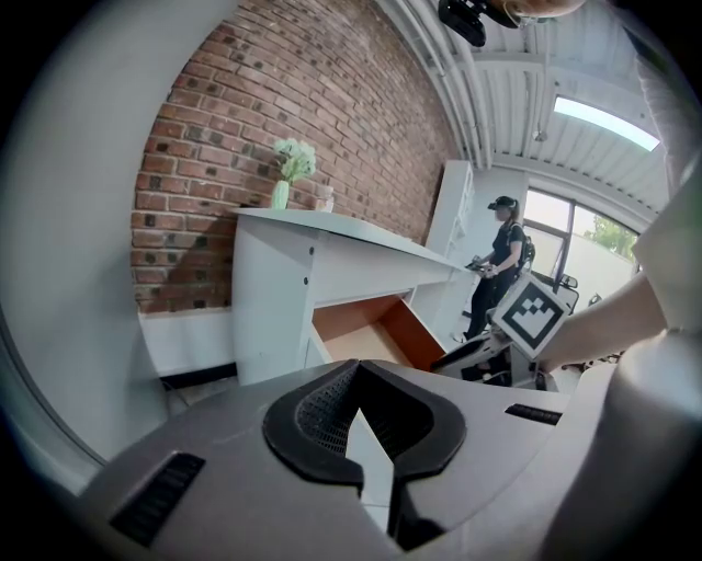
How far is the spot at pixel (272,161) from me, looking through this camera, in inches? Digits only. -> 20.5
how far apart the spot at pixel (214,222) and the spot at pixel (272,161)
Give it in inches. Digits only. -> 12.4
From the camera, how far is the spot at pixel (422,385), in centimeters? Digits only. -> 6.7
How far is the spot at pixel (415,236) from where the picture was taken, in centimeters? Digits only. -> 160.5
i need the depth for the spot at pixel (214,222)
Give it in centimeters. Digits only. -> 45.8
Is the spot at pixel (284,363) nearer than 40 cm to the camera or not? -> yep
